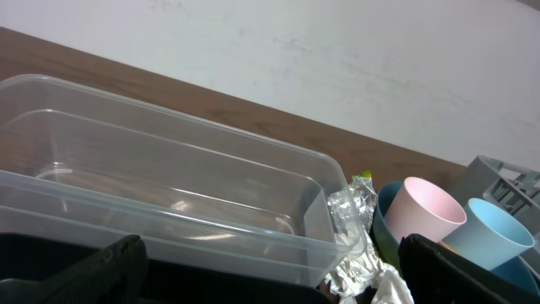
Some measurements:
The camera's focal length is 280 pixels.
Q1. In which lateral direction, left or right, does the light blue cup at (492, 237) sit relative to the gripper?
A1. I'm going with right.

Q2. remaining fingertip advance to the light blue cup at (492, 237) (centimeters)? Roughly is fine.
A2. The light blue cup at (492, 237): 16 centimeters.

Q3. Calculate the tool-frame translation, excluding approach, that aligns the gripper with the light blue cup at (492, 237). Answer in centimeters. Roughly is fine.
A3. Move 25 centimeters right and 15 centimeters down.

